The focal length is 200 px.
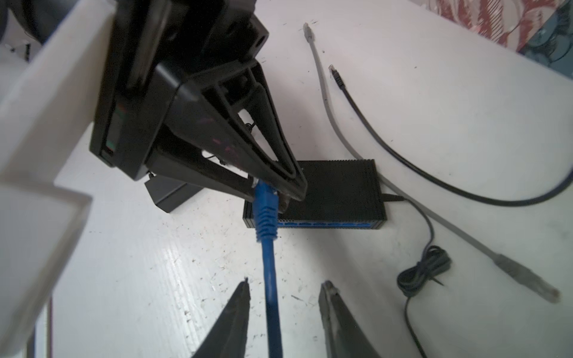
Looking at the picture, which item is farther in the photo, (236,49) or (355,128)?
(355,128)

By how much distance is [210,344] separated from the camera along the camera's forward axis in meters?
0.060

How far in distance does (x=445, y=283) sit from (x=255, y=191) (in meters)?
0.200

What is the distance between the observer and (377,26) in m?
0.398

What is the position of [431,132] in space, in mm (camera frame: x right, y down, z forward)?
(196, -54, 268)

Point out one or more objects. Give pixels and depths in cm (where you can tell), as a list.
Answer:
- black switch (335, 186): 21.0 cm
- coiled power cord (424, 269)
- plug (265, 201): 10.6 cm
- black cable (338, 79)
- white table (434, 124): 27.5 cm

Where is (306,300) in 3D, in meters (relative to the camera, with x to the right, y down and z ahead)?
(0.019, 0.108, 0.185)

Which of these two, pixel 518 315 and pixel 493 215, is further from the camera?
pixel 493 215

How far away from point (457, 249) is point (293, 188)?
7.74 inches

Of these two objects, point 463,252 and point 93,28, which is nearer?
point 93,28

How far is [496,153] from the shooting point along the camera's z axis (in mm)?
249

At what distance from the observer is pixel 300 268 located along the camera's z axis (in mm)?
198

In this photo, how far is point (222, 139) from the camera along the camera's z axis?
0.282 ft

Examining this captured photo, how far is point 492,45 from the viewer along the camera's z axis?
35.1cm

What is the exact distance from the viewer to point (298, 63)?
35.4cm

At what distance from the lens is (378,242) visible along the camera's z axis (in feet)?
0.678

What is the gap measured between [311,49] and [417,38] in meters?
0.198

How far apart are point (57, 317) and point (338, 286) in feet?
0.878
